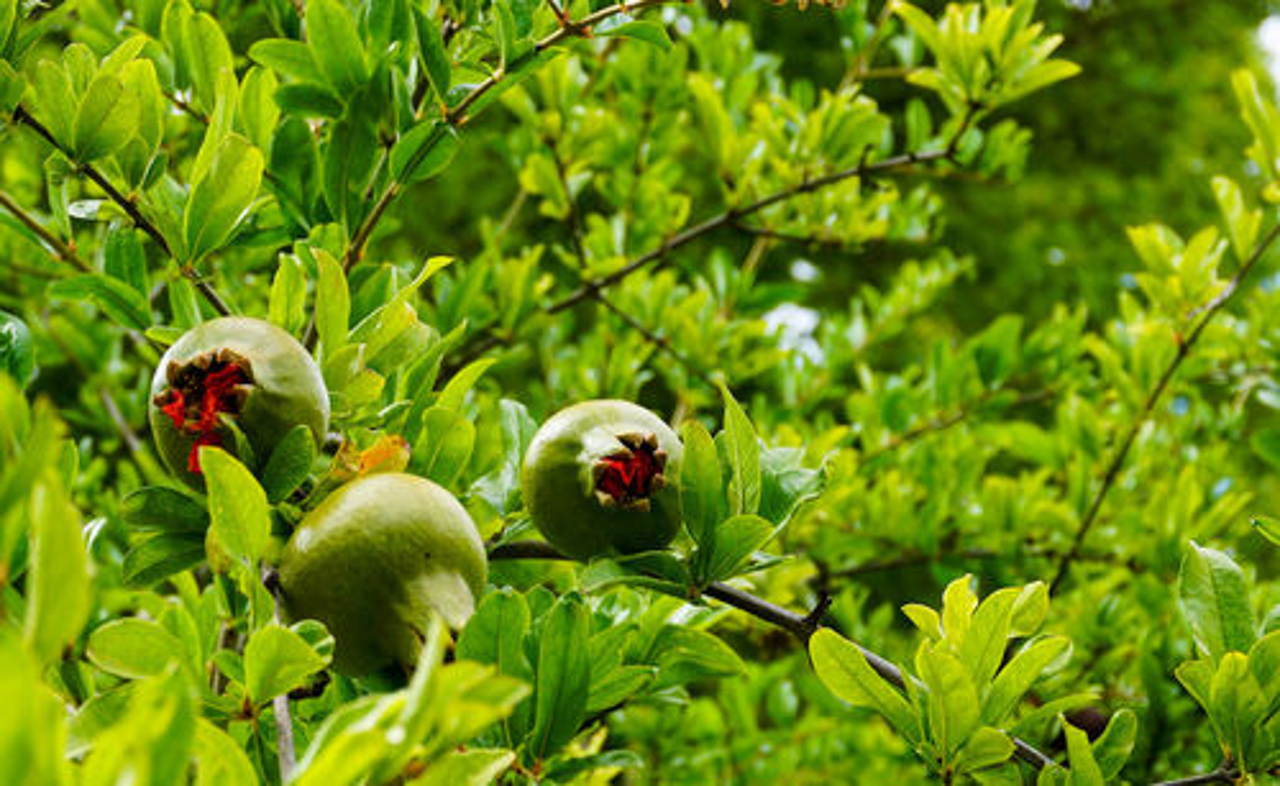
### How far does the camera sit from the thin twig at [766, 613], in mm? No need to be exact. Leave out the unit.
562

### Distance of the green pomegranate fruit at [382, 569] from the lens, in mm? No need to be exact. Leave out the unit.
511

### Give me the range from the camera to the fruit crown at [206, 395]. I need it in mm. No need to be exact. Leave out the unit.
536

